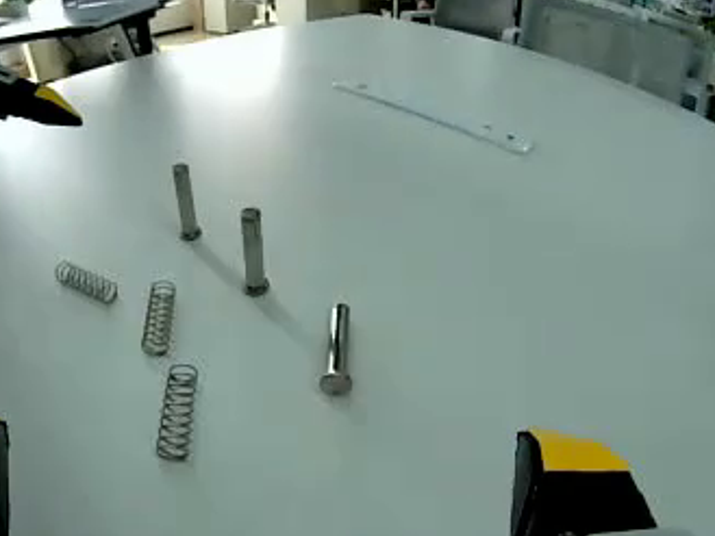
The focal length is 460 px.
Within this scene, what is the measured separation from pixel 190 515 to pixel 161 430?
0.047 meters

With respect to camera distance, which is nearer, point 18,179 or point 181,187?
point 181,187

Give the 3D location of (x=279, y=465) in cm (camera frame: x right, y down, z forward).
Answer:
(-3.3, 9.4, 20.3)

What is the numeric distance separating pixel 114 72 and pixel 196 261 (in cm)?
60.9

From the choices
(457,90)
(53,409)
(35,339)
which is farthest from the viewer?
(457,90)

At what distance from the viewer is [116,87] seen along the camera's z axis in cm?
61.9

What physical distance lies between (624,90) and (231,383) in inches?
37.06

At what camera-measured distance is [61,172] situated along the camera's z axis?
397 mm

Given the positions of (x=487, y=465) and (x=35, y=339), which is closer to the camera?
(x=487, y=465)

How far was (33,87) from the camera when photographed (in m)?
0.275

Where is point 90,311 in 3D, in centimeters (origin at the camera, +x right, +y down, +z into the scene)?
(-16.9, 3.2, 26.0)

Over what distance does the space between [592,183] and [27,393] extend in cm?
52.8

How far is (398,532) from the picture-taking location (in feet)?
0.596

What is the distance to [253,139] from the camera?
18.62 inches

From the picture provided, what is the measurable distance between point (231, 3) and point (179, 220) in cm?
435.7

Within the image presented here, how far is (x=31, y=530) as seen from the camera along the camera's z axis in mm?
148

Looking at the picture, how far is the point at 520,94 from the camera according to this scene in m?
0.666

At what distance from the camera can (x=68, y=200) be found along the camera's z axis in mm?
358

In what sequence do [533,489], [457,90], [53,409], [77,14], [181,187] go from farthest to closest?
[77,14] → [457,90] → [181,187] → [53,409] → [533,489]

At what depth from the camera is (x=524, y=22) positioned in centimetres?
102.4

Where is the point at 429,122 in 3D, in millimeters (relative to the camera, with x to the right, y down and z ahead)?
(93, -173, 541)

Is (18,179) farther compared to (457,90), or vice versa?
(457,90)

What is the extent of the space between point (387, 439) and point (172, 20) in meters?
4.768
